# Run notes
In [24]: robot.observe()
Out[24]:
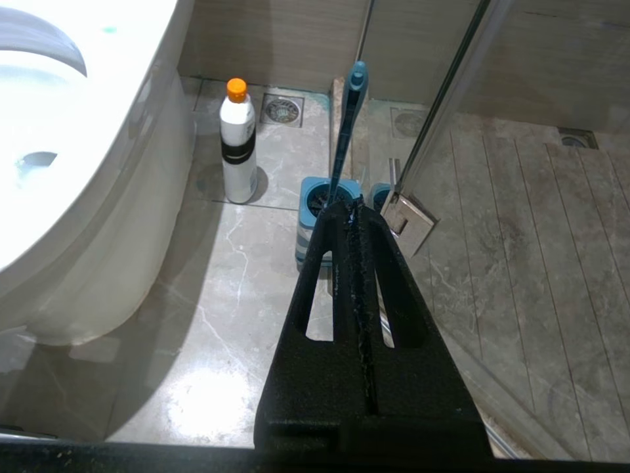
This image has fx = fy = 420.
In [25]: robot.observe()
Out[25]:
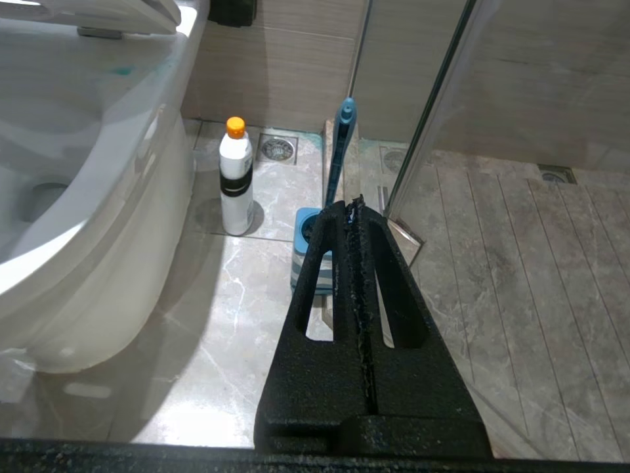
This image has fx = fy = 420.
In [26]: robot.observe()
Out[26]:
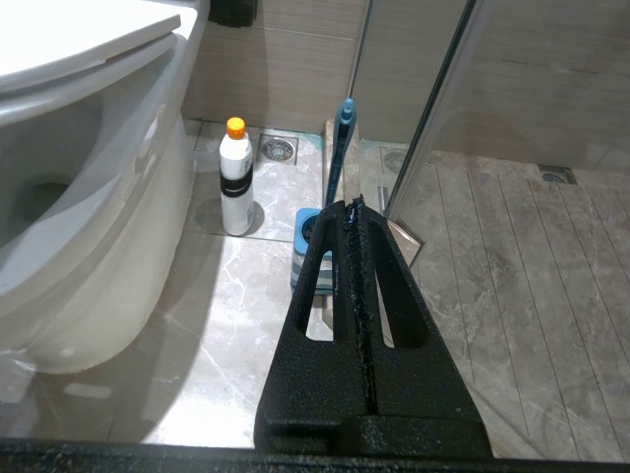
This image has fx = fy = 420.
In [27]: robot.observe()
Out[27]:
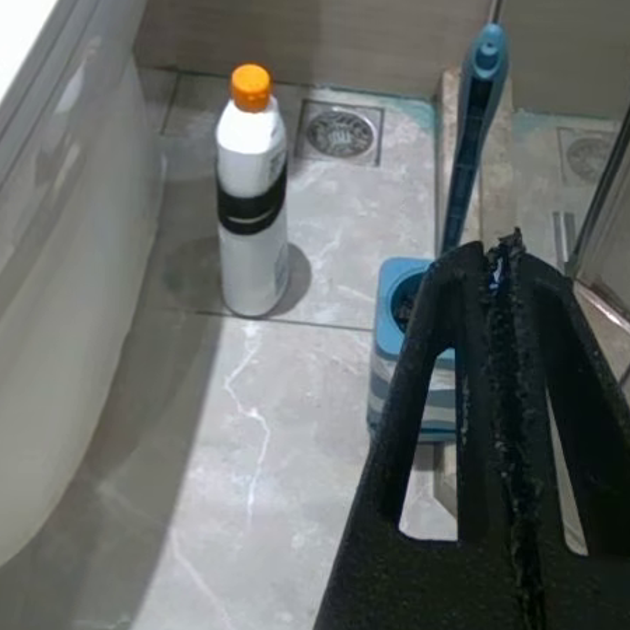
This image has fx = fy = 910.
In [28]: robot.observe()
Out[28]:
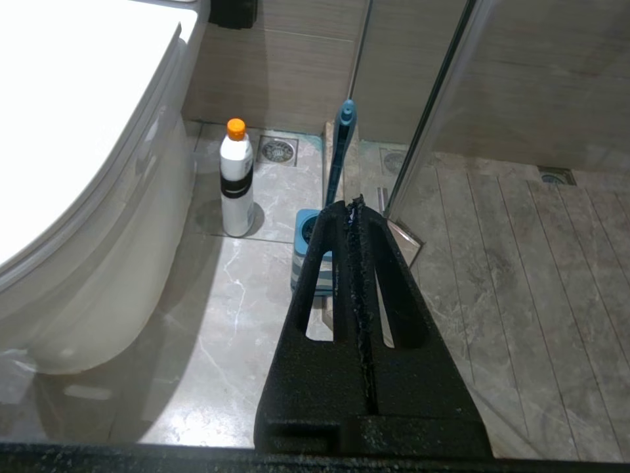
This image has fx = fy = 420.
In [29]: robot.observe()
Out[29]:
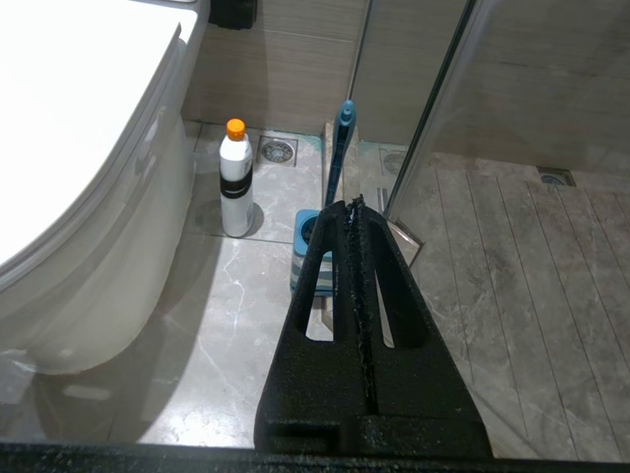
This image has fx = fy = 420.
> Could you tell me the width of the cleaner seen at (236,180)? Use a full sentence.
Edge to edge, the cleaner seen at (236,180) spans 6.3 cm.
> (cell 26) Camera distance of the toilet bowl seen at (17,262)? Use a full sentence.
The picture puts the toilet bowl seen at (17,262) at a depth of 39.0 cm.
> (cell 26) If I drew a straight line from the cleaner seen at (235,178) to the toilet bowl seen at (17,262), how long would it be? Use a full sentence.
The estimated distance from the toilet bowl seen at (17,262) to the cleaner seen at (235,178) is 43.0 cm.
